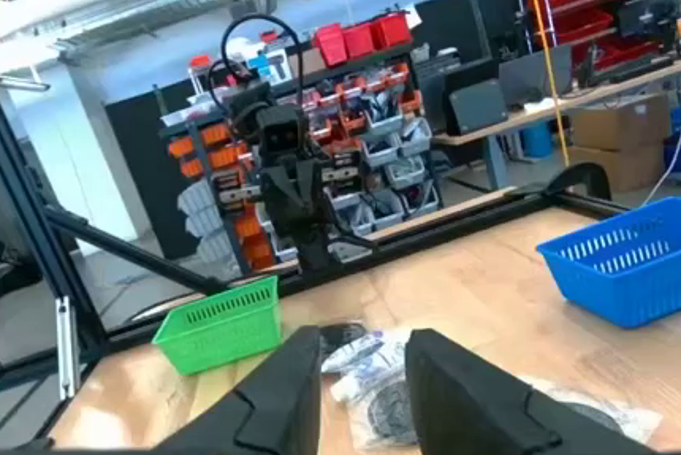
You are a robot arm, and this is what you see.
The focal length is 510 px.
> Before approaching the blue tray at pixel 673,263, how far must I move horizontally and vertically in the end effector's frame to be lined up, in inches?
Move 10.6 inches to the right and 3.4 inches down.
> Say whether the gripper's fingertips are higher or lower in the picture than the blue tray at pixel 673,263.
In the picture, the gripper's fingertips appear lower than the blue tray at pixel 673,263.
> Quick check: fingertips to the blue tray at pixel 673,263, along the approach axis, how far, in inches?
The blue tray at pixel 673,263: 10.7 inches.
